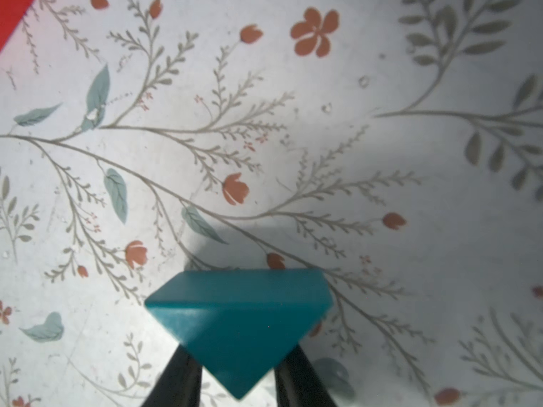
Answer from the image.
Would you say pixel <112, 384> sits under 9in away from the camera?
yes

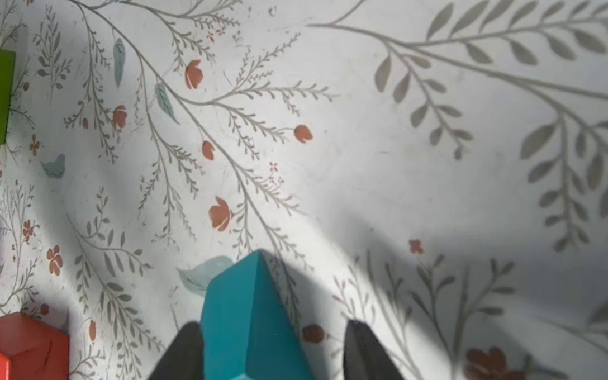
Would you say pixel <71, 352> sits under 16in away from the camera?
yes

